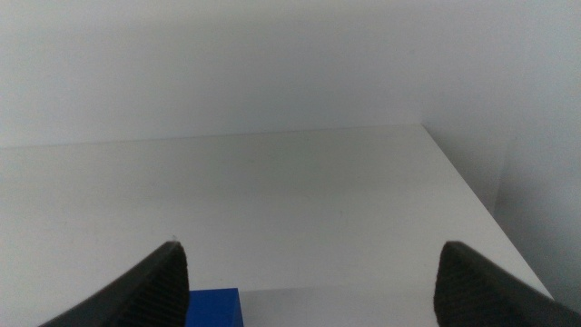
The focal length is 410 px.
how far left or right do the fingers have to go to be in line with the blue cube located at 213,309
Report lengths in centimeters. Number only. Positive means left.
+5.6

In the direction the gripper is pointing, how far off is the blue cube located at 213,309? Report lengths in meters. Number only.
0.123

